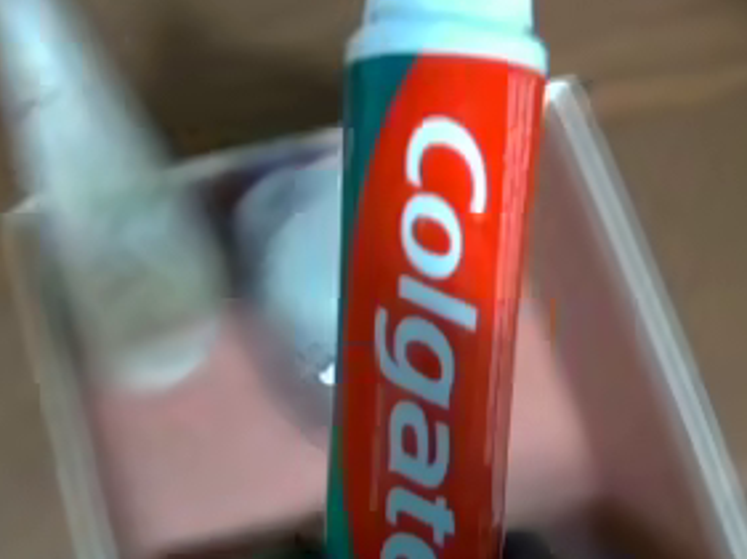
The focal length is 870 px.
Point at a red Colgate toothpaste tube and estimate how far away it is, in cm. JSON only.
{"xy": [447, 54], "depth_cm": 7.5}
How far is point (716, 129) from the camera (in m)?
0.43
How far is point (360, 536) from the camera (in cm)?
7.8
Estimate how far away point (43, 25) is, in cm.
15.5
